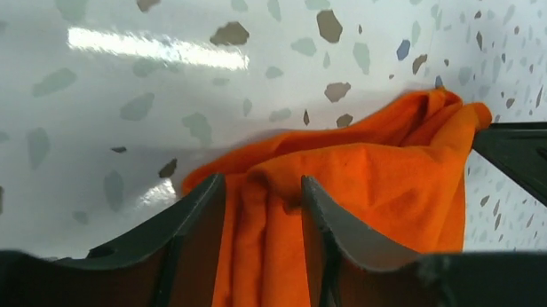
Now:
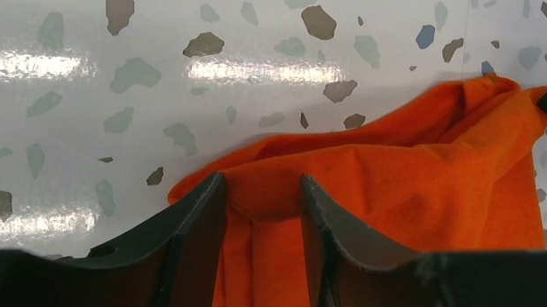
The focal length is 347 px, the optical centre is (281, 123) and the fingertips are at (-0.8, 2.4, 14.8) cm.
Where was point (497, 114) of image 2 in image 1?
[457, 123]
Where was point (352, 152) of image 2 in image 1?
[364, 150]
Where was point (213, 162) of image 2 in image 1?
[226, 155]
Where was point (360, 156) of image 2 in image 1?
[370, 154]
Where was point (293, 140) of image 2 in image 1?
[299, 136]
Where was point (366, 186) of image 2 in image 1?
[372, 181]
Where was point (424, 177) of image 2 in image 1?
[421, 175]
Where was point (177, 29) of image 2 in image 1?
[207, 14]
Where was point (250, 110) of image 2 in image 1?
[264, 104]
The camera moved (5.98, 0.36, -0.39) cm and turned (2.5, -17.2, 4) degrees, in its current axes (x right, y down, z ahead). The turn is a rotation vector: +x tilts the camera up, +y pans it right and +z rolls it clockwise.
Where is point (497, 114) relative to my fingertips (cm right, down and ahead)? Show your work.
In image 1: (457, 123)
Lens distortion: small
Corrected for the turn = (457, 123) rotated by (-2.5, 17.2, -4) degrees = (617, 121)
Parallax in x = 617 − 497 = 120 px
Pixels from centre = 617 − 281 = 336 px
Depth = (focal length × move right − pixels from centre × move ahead) / parallax = (347 × 5.98 − 336 × (-0.39)) / 120 = (2075.06 − (-131.04)) / 120 = 2206.1 / 120 = 18.4 cm
Right of the camera = (x − centre x) × depth / focal length = (497 − 281) × 18.4 / 347 = 11.5 cm
Down from the camera = (y − centre y) × depth / focal length = (114 − 123) × 18.4 / 347 = -0.5 cm
Offset = (right, down, depth) − fingertips = (11.5, -0.5, 18.4) − (-0.8, 2.4, 14.8) = (12.3, -2.9, 3.6) cm
Would the fingertips close on that exact spot? no
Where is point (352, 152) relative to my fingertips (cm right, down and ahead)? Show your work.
In image 1: (364, 150)
Lens distortion: small
Corrected for the turn = (364, 150) rotated by (-2.5, 17.2, -4) degrees = (490, 159)
Parallax in x = 490 − 352 = 138 px
Pixels from centre = 490 − 281 = 209 px
Depth = (focal length × move right − pixels from centre × move ahead) / parallax = (347 × 5.98 − 209 × (-0.39)) / 138 = (2075.06 − (-81.51)) / 138 = 2156.57 / 138 = 15.6 cm
Right of the camera = (x − centre x) × depth / focal length = (352 − 281) × 15.6 / 347 = 3.2 cm
Down from the camera = (y − centre y) × depth / focal length = (152 − 123) × 15.6 / 347 = 1.3 cm
Offset = (right, down, depth) − fingertips = (3.2, 1.3, 15.6) − (-0.8, 2.4, 14.8) = (4.0, -1.1, 0.8) cm
Would the fingertips close on that exact spot? maybe
